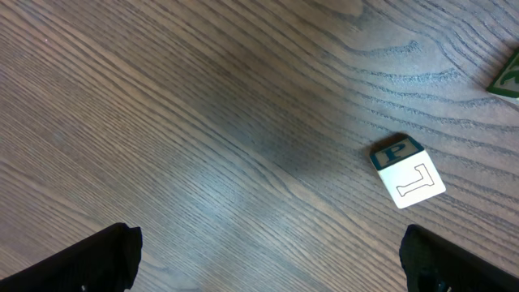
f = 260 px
left/right + up/down from the tool axis to the teal-green cube
Reply in plain English.
Slide 13.8 cm right and 3.7 cm up.
From the camera, how far is the teal-green cube? Reply in plain English.
It's 14.7 cm away.
